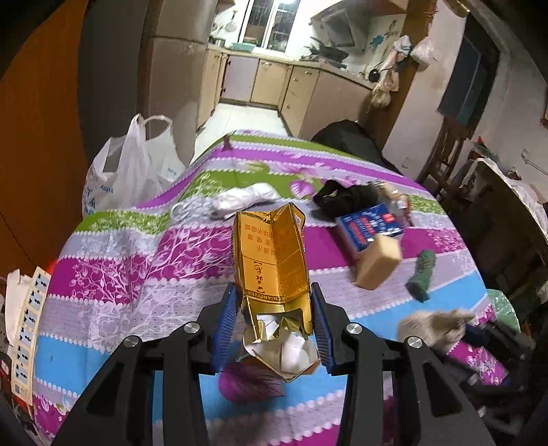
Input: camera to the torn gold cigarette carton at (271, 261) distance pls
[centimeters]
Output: 12.3 cm
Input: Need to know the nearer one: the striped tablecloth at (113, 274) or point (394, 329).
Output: point (394, 329)
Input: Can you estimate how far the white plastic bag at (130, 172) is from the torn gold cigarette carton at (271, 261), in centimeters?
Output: 46.0 cm
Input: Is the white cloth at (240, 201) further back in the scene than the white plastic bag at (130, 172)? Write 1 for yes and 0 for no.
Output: 0
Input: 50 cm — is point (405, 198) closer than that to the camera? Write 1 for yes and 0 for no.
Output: 1
